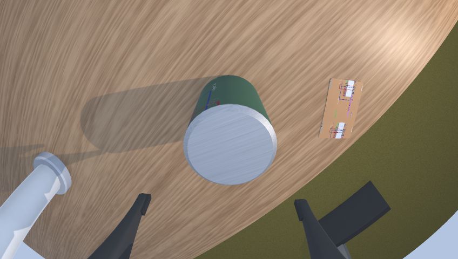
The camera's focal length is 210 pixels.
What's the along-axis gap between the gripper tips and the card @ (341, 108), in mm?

144 millimeters

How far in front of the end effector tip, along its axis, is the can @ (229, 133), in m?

0.034 meters

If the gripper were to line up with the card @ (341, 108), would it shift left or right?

right

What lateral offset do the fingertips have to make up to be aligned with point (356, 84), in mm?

174 millimeters to the right

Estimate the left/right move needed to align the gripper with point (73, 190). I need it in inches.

12.0 inches to the left

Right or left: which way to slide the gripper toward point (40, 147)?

left

